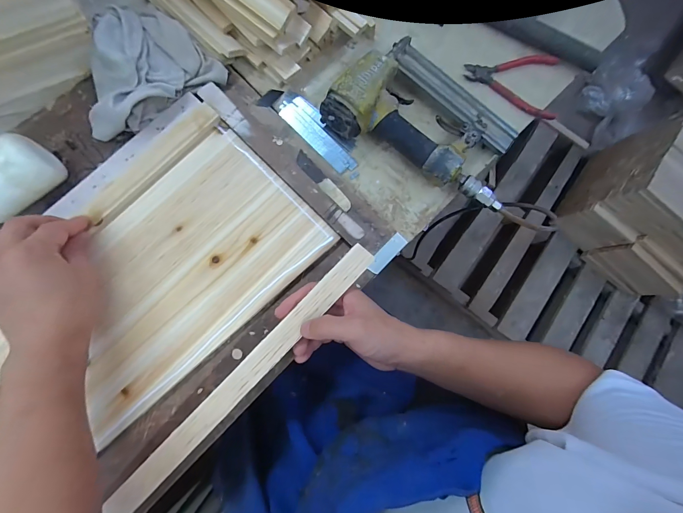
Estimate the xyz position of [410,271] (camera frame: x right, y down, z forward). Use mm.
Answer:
(243, 51, 1091)

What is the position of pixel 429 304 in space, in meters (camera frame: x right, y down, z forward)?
(0.309, 0.169, 1.096)

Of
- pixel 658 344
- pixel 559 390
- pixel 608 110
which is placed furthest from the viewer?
pixel 608 110

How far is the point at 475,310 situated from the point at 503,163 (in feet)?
1.812

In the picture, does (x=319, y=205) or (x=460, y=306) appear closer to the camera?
(x=319, y=205)

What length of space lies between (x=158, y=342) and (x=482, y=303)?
3.107 ft

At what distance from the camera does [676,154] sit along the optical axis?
2.585 ft

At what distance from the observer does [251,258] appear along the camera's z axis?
1.252 ft

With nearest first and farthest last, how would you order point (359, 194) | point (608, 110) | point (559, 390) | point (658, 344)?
point (559, 390) → point (359, 194) → point (658, 344) → point (608, 110)

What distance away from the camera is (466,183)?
0.406 m

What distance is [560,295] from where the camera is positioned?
107.8cm

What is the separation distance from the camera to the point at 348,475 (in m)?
0.329

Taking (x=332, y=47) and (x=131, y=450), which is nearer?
(x=131, y=450)

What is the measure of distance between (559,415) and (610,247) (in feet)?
2.920

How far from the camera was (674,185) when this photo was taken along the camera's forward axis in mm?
794

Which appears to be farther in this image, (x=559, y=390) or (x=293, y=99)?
(x=293, y=99)

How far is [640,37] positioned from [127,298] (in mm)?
2031

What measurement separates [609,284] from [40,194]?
4.789 ft

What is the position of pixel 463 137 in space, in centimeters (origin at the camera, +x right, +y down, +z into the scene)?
(16.4, -16.0, 41.8)

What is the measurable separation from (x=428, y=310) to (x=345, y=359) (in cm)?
71.2

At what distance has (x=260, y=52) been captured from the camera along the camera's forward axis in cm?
41.6

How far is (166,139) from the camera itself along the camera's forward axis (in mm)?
389

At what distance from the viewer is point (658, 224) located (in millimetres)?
840
